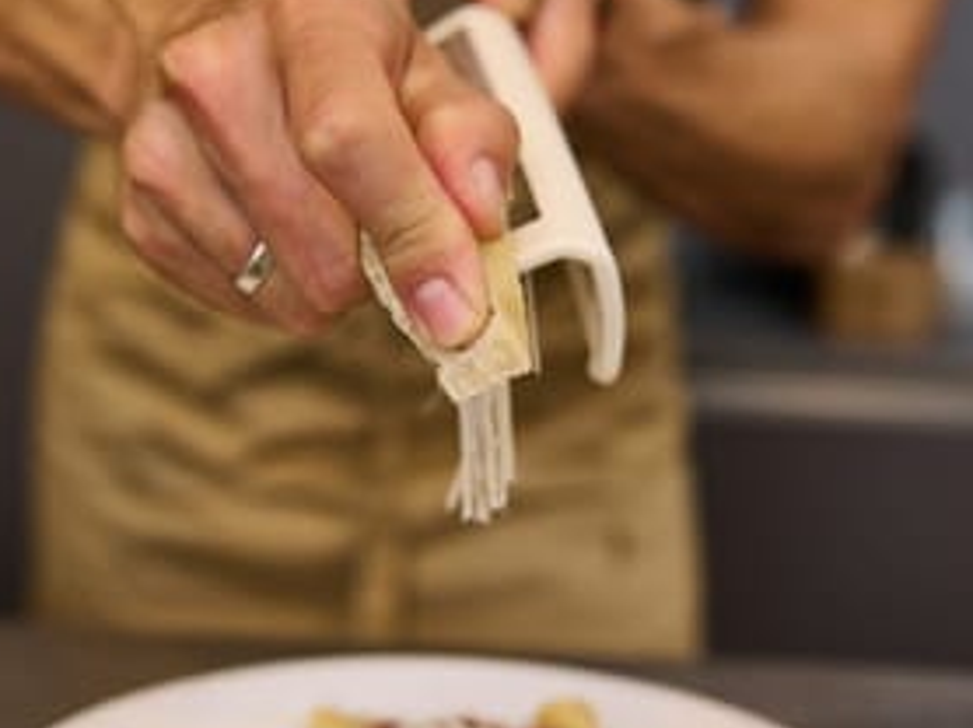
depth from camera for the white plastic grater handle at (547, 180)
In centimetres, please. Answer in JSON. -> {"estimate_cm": 84.1}
